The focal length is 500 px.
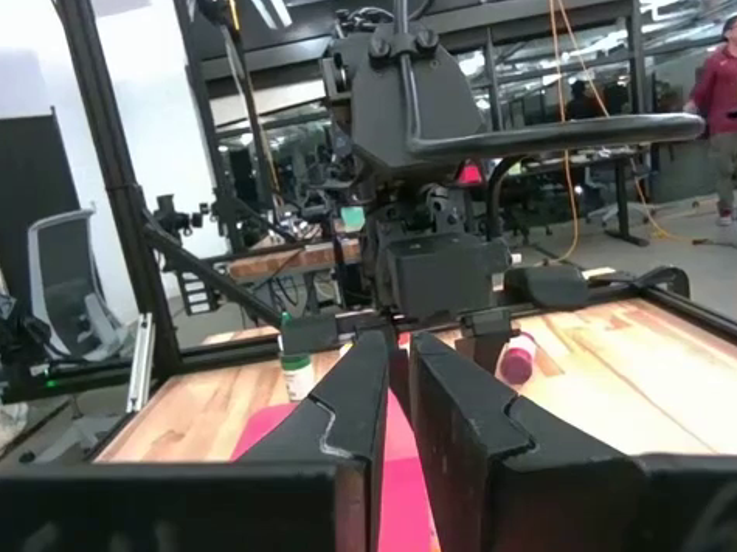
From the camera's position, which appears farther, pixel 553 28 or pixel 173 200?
pixel 553 28

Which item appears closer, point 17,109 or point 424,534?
point 424,534

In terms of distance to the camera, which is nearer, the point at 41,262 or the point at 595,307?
the point at 595,307

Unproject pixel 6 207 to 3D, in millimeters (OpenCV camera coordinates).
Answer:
(-2140, -408, 2907)

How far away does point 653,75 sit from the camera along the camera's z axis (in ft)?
15.411

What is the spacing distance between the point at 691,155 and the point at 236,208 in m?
4.640

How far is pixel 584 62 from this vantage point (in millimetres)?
4672

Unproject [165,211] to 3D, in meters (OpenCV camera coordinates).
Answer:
(-0.800, -0.254, 1.962)

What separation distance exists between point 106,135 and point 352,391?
75.8cm

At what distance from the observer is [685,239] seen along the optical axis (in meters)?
4.352

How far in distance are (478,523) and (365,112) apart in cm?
20.5

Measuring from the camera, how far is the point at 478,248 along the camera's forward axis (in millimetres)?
250

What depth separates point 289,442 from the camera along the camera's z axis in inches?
2.45

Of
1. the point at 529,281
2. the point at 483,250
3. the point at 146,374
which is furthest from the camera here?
the point at 146,374

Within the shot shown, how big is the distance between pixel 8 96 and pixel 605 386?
3862mm

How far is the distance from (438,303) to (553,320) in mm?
537

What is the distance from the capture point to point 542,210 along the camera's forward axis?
16.148ft

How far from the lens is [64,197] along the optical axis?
3124mm

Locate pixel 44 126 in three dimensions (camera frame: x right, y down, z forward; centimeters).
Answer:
(-202.5, -93.5, 307.0)

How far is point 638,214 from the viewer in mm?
5086

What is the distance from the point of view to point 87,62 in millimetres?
683

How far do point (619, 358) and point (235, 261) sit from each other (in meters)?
1.565

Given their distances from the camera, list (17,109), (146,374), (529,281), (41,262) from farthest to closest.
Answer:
(17,109) → (41,262) → (146,374) → (529,281)
